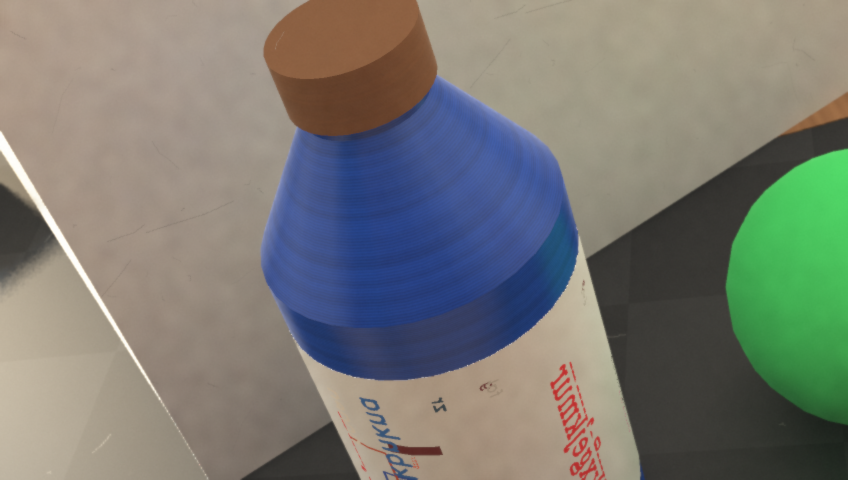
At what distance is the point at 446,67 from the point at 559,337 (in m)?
0.102

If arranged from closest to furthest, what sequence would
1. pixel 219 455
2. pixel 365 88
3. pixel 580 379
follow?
pixel 365 88, pixel 580 379, pixel 219 455

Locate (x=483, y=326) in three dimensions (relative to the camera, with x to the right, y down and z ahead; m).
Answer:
(0.011, 0.016, 0.261)

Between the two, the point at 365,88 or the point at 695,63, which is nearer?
the point at 365,88

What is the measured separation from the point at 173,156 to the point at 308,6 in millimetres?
77

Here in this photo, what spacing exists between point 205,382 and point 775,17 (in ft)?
0.642

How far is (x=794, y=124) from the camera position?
1.411 ft

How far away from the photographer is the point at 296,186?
0.867 ft

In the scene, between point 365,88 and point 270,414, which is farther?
point 270,414

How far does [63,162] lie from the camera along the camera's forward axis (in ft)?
1.019

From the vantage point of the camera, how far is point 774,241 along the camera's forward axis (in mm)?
312

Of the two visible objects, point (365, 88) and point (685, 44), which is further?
point (685, 44)

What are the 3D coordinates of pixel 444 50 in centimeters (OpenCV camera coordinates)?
(0.5, -4.8, 34.9)

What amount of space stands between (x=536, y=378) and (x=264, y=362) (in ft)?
0.372

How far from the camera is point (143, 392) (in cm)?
42.2

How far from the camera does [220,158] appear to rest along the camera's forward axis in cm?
33.1

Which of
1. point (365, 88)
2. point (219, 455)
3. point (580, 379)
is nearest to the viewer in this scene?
point (365, 88)

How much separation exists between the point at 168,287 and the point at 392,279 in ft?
0.337

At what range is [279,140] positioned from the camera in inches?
13.26

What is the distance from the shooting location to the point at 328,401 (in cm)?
29.1

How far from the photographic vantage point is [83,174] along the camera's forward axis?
1.032ft

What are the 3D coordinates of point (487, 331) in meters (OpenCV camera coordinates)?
(0.012, 0.018, 0.262)

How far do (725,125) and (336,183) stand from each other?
0.633 feet
